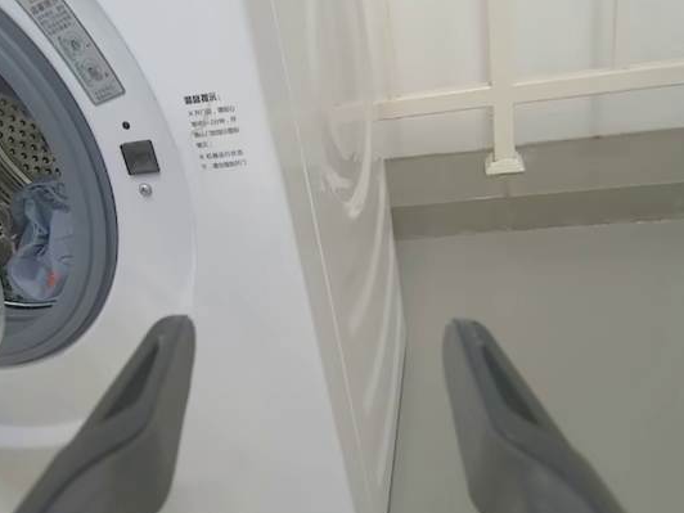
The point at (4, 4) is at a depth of 37.2cm.
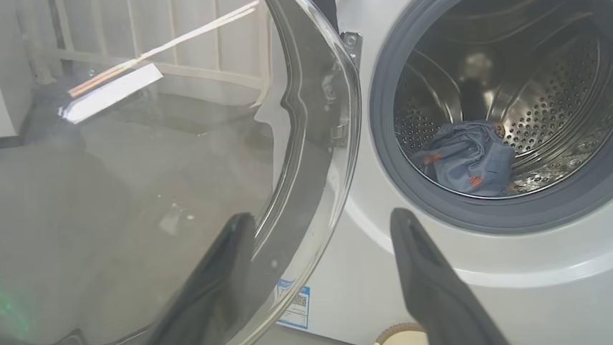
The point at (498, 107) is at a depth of 69.7cm.
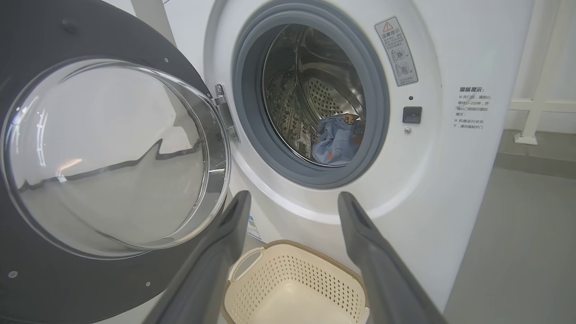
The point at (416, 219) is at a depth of 34.3cm.
